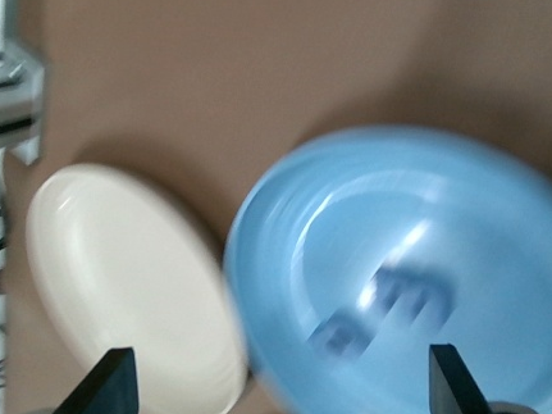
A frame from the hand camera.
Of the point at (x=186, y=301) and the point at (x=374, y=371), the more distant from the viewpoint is the point at (x=186, y=301).
